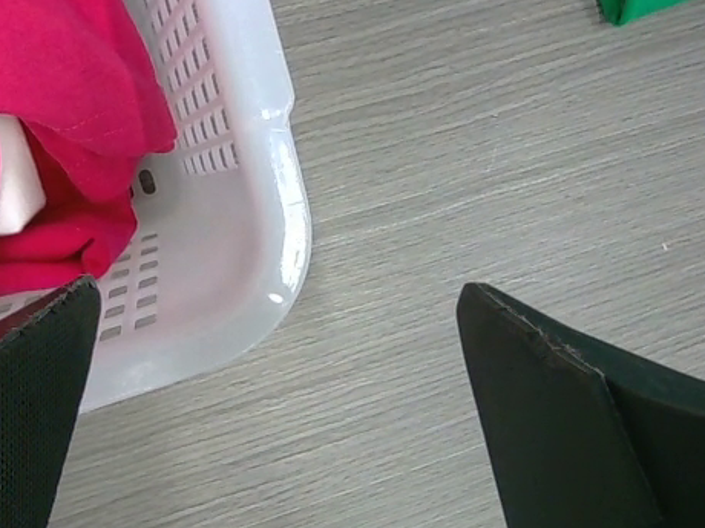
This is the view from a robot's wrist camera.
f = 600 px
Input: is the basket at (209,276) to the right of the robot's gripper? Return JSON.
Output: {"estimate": false}
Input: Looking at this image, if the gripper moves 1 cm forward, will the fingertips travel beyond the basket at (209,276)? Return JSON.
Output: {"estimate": false}
